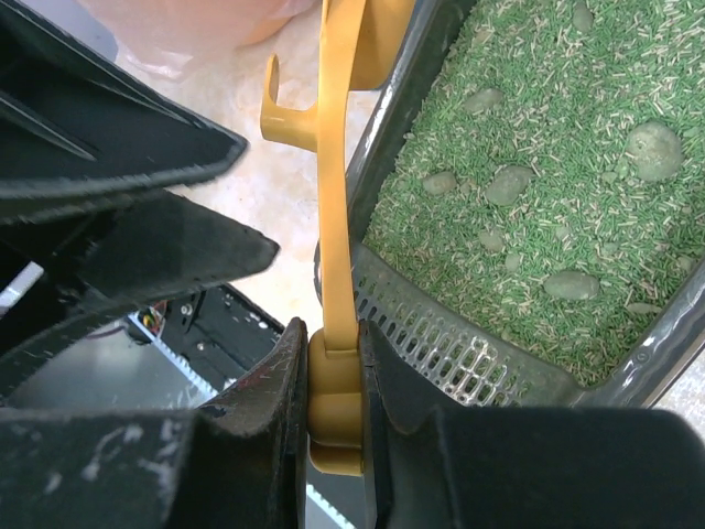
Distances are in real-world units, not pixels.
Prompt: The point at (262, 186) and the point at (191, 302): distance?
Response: 17.5 cm

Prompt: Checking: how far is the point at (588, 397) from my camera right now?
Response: 24.9 cm

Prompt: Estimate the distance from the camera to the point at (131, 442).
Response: 3.2 cm

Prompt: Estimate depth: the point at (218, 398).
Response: 8.3 cm

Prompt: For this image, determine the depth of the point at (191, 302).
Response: 53.9 cm

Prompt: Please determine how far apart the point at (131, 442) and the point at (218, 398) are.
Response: 5.3 cm

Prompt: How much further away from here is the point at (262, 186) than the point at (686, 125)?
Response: 22.0 cm

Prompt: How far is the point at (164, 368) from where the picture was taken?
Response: 57.3 cm

